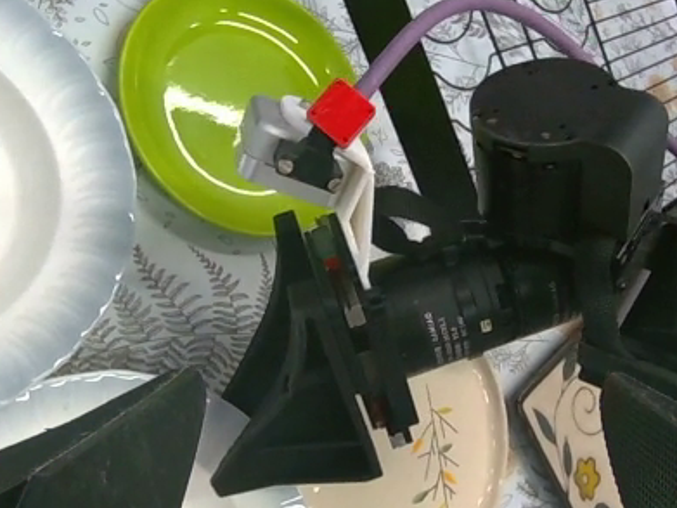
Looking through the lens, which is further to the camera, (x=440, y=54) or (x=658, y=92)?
(x=658, y=92)

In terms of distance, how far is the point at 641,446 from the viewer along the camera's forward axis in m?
0.117

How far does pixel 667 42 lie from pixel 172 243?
1.810 feet

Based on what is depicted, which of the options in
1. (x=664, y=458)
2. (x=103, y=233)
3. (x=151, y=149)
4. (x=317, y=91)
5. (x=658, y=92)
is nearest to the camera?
(x=664, y=458)

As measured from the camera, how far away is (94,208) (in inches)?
13.02

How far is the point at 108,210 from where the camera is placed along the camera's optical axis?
0.332m

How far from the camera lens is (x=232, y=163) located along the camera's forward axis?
39.9cm

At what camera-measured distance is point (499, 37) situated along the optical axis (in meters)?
0.517

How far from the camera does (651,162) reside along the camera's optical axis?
23.8 cm

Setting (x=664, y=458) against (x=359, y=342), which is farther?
(x=359, y=342)

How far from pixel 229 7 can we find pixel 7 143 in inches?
5.90

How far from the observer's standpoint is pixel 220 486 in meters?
0.310

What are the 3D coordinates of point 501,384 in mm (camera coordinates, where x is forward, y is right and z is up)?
(491, 121, -96)

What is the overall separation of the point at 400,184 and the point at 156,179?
0.172m

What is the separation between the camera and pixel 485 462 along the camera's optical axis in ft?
1.517

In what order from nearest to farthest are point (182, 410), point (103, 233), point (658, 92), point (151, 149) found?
point (182, 410), point (103, 233), point (151, 149), point (658, 92)

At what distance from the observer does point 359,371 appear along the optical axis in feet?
0.892

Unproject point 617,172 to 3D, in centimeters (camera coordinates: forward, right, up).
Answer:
(22.8, 9.6, 2.8)

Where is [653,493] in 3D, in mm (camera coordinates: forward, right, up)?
(110, 55, -41)

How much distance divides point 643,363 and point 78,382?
24.0 centimetres

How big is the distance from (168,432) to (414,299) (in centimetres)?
16.7

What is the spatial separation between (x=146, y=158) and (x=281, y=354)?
12.5 cm

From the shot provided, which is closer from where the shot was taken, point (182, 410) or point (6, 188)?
point (182, 410)
